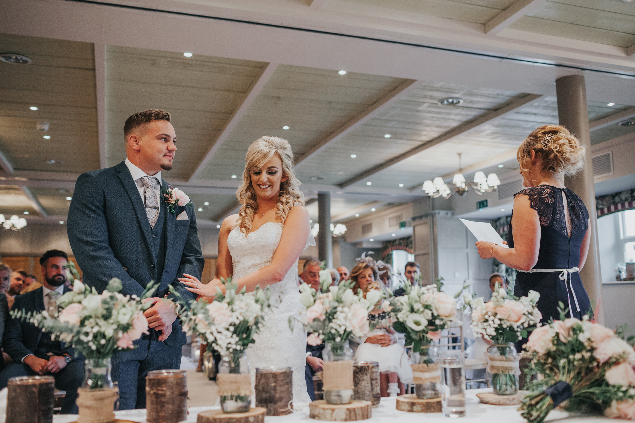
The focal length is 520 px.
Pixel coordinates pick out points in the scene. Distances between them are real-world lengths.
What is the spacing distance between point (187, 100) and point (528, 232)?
533cm

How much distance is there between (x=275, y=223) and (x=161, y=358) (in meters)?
0.74

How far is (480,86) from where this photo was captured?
560 cm

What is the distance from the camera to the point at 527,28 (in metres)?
4.88

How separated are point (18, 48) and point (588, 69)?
5.69m

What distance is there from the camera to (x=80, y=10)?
13.2ft

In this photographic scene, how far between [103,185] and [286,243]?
0.80m

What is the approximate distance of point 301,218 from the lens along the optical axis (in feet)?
7.56

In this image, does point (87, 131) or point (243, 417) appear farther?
point (87, 131)

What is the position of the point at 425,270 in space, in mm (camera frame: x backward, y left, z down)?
(-12789, -2661, 1454)

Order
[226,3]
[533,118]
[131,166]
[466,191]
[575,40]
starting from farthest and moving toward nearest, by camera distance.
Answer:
[466,191], [533,118], [575,40], [226,3], [131,166]

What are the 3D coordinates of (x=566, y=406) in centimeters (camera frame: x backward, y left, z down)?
(-155, -74, 58)

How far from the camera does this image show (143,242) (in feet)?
7.16

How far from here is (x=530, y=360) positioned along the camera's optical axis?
1782mm

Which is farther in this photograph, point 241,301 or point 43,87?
point 43,87

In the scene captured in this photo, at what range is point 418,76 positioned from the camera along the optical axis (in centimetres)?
534

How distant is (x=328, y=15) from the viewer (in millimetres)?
4320

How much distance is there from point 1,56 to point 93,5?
2.09 meters

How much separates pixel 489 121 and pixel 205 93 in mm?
3929

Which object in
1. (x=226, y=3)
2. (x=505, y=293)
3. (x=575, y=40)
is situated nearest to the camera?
(x=505, y=293)

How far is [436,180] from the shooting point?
937cm

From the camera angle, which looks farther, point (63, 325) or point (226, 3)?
point (226, 3)

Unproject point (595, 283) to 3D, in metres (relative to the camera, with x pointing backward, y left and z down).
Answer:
(-4.87, -2.60, 0.67)
